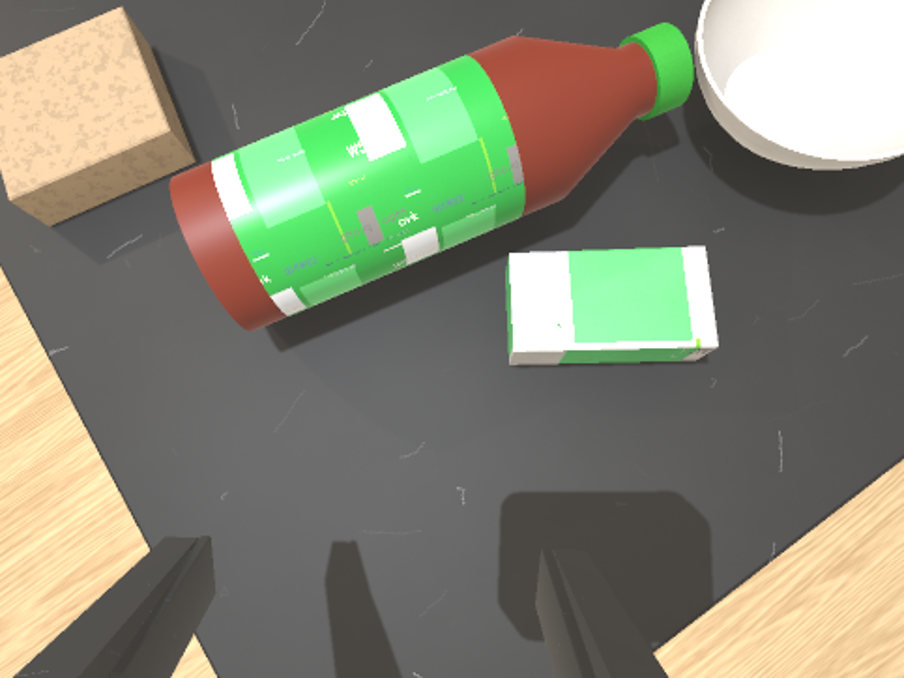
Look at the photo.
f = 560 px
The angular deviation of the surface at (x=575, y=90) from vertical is 57 deg.
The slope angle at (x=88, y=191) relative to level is 90 deg.
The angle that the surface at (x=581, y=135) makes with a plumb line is 34 deg.
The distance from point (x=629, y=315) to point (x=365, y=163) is 10 cm.
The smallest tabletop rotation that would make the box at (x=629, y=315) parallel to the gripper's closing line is 2 deg.
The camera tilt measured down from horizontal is 74 deg.
